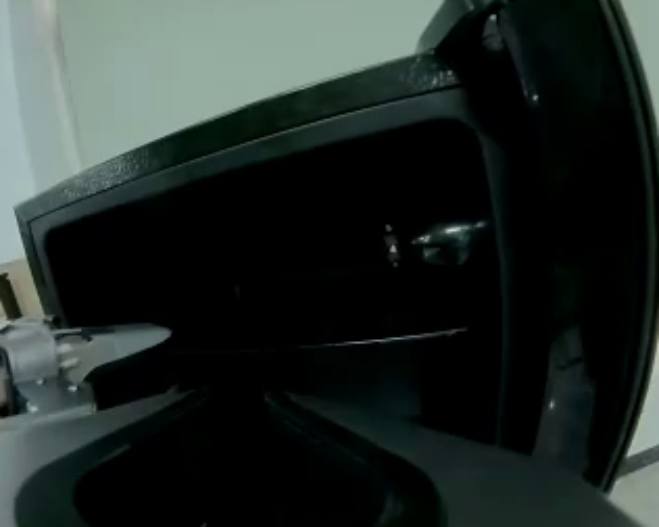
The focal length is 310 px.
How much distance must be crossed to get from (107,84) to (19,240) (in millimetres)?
605

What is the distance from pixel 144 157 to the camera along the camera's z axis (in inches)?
6.17

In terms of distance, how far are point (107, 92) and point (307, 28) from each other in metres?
0.663

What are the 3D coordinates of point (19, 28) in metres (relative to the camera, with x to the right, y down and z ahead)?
(-0.961, -0.786, 0.540)

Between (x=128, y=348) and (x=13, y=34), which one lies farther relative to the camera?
(x=13, y=34)

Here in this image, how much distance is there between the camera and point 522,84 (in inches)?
4.33

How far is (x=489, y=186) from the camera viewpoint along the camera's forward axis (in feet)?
0.492

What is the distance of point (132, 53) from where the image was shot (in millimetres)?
710

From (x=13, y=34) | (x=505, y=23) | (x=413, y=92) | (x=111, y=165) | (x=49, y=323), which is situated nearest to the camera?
(x=505, y=23)

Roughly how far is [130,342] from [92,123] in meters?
1.020

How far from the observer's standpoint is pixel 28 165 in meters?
0.634

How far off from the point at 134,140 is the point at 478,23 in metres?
0.987

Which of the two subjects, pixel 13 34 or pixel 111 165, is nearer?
pixel 111 165

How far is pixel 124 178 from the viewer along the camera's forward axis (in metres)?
0.161

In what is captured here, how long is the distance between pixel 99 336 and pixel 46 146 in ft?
3.231

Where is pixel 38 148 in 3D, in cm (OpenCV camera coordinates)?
(-87.5, -35.4, 66.3)

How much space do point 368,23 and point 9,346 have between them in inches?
34.71

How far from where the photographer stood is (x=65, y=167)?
0.768 m

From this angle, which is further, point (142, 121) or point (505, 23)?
point (142, 121)

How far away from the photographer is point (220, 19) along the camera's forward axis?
67.4cm

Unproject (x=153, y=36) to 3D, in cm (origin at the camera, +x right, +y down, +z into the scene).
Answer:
(-48.5, -67.9, 69.3)

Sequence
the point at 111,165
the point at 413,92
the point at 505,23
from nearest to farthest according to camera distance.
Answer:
the point at 505,23
the point at 413,92
the point at 111,165

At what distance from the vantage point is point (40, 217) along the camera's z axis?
0.178m
